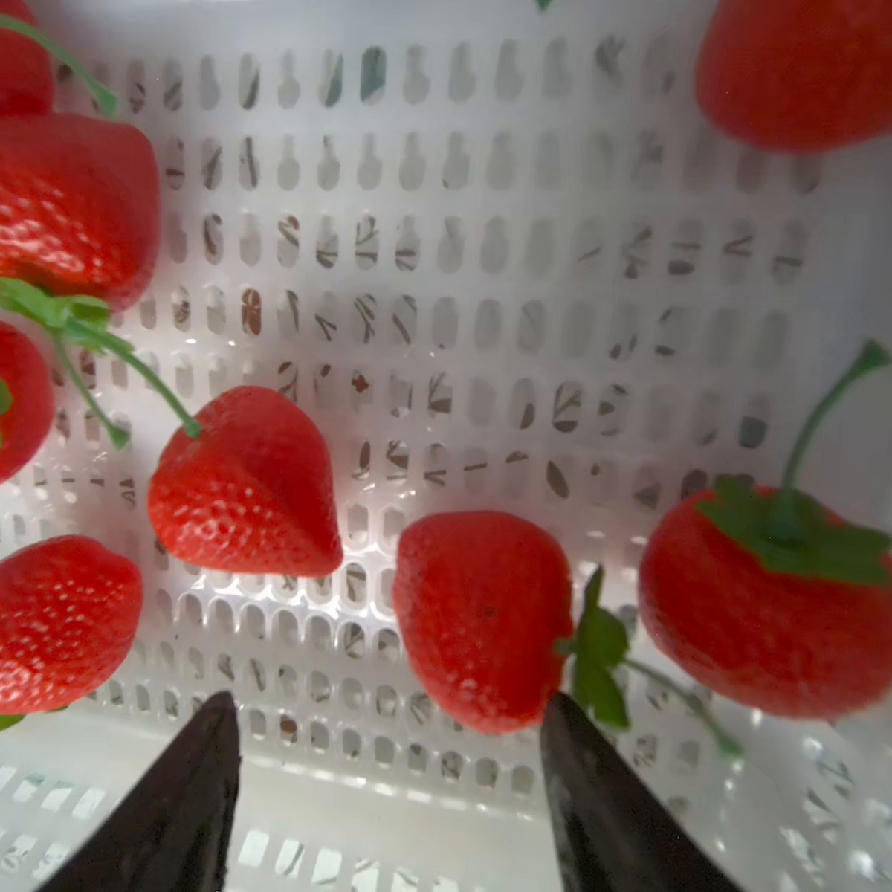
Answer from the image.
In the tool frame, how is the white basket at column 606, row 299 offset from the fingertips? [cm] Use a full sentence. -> The gripper should go 4.4 centimeters to the right, 6.5 centimeters up and 4.3 centimeters forward.
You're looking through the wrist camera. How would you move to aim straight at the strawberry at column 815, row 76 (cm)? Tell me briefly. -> 6.1 centimeters to the right and 9.9 centimeters up, roughly.
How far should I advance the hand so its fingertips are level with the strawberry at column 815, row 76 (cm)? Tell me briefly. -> About 2.5 centimeters.
